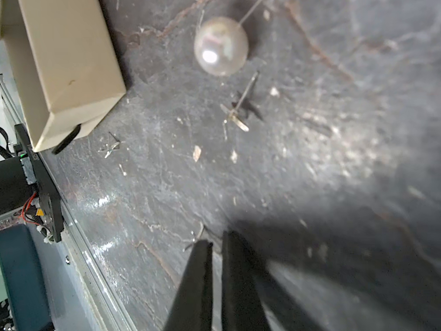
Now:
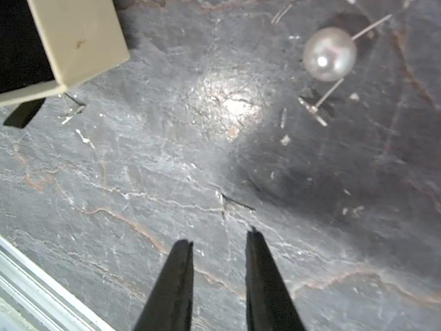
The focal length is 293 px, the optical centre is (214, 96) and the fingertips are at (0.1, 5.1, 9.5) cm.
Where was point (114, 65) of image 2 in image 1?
[113, 99]
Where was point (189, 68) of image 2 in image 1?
[160, 94]
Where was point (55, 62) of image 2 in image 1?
[47, 96]
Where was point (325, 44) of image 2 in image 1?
[206, 35]
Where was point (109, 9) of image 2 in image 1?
[108, 57]
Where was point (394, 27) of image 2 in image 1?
out of view
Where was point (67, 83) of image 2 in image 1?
[53, 110]
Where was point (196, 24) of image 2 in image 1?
[157, 52]
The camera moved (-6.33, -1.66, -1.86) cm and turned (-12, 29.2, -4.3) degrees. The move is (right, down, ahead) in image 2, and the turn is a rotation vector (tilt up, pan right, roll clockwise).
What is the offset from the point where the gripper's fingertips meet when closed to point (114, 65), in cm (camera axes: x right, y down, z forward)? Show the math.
Match in image 1: (113, 99)
Lens distortion: small
Without the rotation = (113, 99) rotated by (12, -29.2, 4.3) degrees = (-119, 4)
Parallax in x = -119 - 114 = -233 px
Pixels from centre = -119 - 214 = -333 px
Depth = (focal length · move right - pixels from centre · move ahead) / parallax = (293 · (-6.33) - (-333) · (-1.86)) / (-233) = (-1854.69 - 619.38) / (-233) = -2474.07 / (-233) = 10.6 cm
Right of the camera = (x - centre x) · depth / focal length = (114 - 214) · 10.6 / 293 = -3.6 cm
Down from the camera = (y - centre y) · depth / focal length = (65 - 96) · 10.6 / 293 = -1.1 cm
Offset = (right, down, depth) - fingertips = (-3.6, -1.1, 10.6) - (0.1, 5.1, 9.5) = (-3.7, -6.2, 1.1) cm
Is that point where the fingertips would close? no
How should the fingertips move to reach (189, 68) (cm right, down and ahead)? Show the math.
Match in image 1: (160, 94)
Lens distortion: small
Without the rotation = (160, 94) rotated by (12, -29.2, 4.3) degrees = (-31, 8)
Parallax in x = -31 - 189 = -220 px
Pixels from centre = -31 - 214 = -245 px
Depth = (focal length · move right - pixels from centre · move ahead) / parallax = (293 · (-6.33) - (-245) · (-1.86)) / (-220) = (-1854.69 - 455.7) / (-220) = -2310.39 / (-220) = 10.5 cm
Right of the camera = (x - centre x) · depth / focal length = (189 - 214) · 10.5 / 293 = -0.9 cm
Down from the camera = (y - centre y) · depth / focal length = (68 - 96) · 10.5 / 293 = -1.0 cm
Offset = (right, down, depth) - fingertips = (-0.9, -1.0, 10.5) - (0.1, 5.1, 9.5) = (-1.0, -6.1, 1.0) cm
Is that point where the fingertips would close? no
